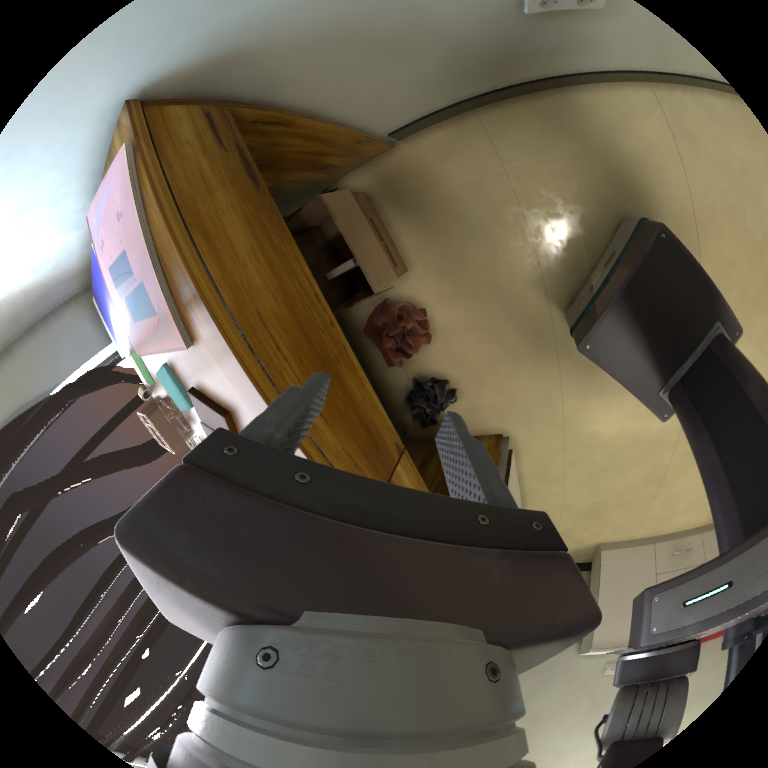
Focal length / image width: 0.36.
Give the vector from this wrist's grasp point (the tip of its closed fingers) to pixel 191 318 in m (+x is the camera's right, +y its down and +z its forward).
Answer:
(-0.185, -0.080, 0.030)

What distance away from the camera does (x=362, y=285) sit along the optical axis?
97.2 cm

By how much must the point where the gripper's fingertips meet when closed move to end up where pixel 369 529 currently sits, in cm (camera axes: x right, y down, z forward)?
(-0.4, 1.6, -12.9)

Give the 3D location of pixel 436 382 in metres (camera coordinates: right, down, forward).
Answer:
(0.207, -0.006, 1.075)

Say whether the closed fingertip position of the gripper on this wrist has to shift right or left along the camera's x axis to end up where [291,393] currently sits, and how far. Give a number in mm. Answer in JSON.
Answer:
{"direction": "left", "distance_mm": 47}

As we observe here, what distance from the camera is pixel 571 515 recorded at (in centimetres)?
124.1

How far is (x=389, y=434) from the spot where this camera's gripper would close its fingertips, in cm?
22.1

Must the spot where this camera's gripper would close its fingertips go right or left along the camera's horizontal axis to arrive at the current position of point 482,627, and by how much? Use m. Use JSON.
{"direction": "right", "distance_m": 0.017}

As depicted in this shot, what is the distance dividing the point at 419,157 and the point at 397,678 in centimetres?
93.8

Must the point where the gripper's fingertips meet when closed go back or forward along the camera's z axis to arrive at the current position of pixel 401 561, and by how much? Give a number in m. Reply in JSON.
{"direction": "back", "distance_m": 0.137}

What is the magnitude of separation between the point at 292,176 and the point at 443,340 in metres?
0.734

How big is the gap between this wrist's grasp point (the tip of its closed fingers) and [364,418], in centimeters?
17.5

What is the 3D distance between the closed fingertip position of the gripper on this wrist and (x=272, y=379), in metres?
0.127

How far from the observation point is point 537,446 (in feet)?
3.524

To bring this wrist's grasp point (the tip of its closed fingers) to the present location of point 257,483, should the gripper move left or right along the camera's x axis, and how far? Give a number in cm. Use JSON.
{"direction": "left", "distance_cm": 3.0}

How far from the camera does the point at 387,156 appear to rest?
25.69 inches

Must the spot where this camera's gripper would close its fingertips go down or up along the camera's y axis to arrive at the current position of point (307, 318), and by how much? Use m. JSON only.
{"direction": "up", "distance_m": 0.090}

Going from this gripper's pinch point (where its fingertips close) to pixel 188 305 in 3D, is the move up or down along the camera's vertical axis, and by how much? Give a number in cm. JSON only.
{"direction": "up", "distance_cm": 9.0}

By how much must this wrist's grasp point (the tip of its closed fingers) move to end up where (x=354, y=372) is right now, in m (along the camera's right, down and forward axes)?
(-0.038, -0.031, 0.167)

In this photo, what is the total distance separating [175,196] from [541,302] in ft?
2.975
